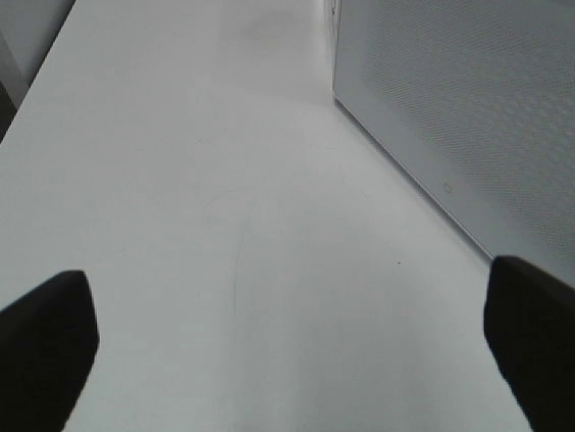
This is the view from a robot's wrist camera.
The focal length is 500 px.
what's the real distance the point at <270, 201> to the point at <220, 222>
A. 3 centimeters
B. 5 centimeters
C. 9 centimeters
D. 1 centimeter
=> B
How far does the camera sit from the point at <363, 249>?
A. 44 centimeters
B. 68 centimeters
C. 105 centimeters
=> A
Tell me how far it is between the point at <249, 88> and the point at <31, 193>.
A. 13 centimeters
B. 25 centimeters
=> B
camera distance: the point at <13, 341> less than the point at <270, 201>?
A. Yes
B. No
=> A
